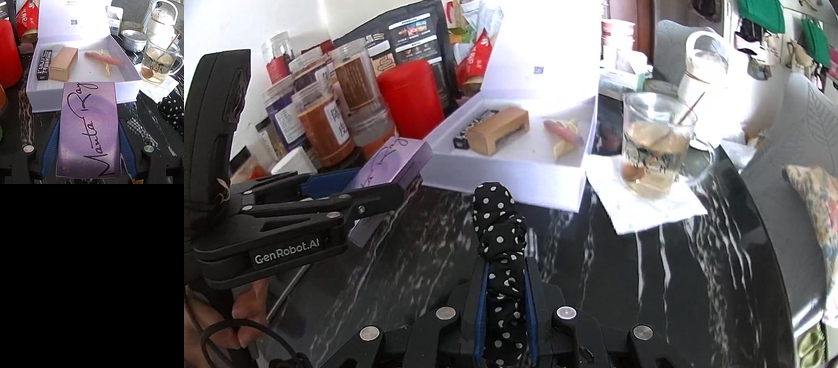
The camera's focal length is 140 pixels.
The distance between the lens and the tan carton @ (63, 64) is 31 centimeters.
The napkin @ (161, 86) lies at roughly 34 centimeters from the camera.
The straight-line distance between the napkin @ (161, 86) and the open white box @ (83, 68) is 21 centimeters.
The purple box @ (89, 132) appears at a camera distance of 11 centimeters.
